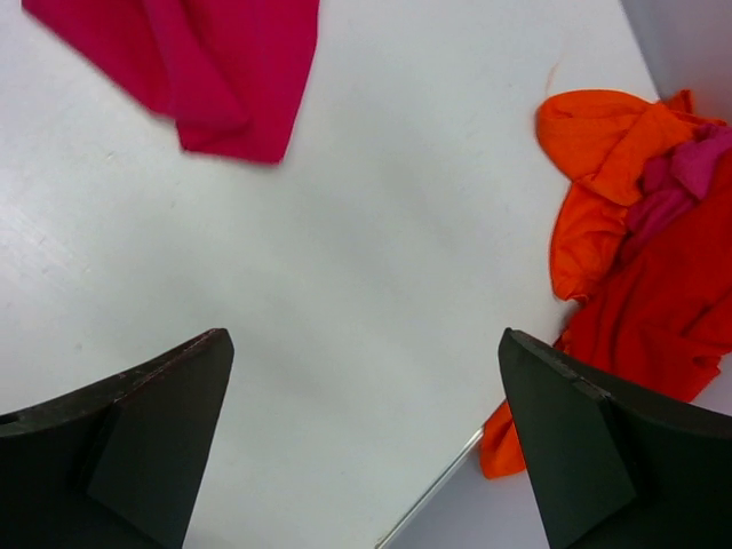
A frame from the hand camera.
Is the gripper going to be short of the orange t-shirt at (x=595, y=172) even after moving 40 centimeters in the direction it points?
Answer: No
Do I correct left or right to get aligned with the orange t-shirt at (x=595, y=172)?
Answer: right
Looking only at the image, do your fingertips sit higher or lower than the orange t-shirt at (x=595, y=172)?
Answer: Lower
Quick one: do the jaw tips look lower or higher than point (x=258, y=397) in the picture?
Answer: Higher
